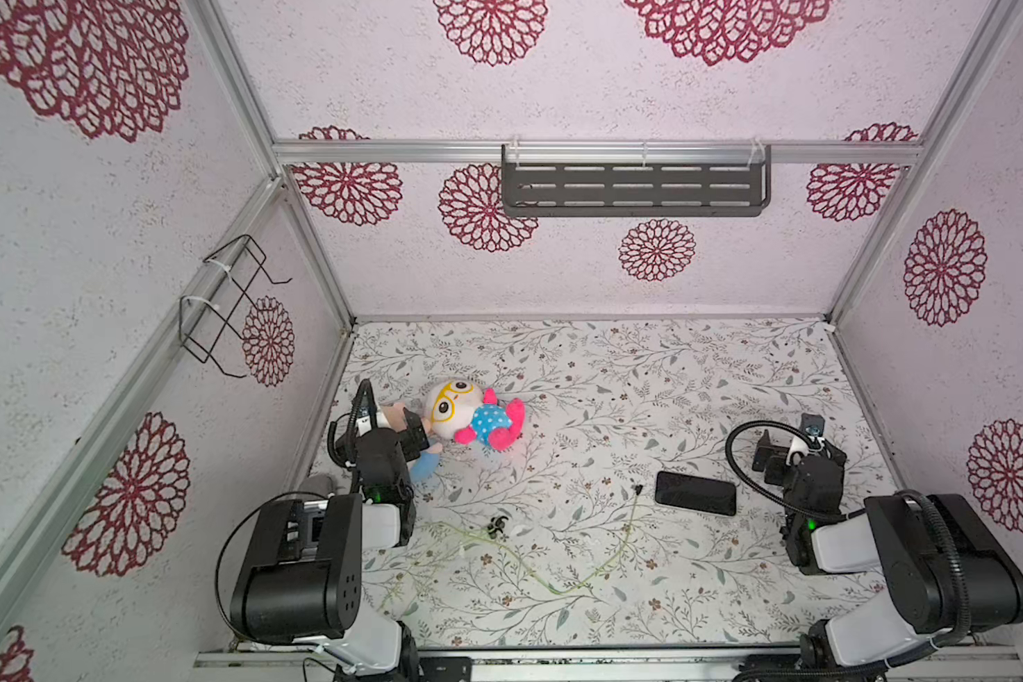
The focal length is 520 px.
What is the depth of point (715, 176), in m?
0.95
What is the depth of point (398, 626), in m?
0.67
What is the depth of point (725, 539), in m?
0.90
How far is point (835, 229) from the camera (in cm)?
110.4
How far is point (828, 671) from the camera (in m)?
0.66
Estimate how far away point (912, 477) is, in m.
1.02
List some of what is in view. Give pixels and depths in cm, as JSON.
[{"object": "black smartphone", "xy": [668, 485], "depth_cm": 96.6}]
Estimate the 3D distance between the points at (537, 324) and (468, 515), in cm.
48.9
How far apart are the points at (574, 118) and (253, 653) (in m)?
1.02
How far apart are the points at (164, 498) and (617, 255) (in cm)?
90.9
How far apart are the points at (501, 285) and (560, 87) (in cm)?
45.8
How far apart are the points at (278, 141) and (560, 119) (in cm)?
51.0
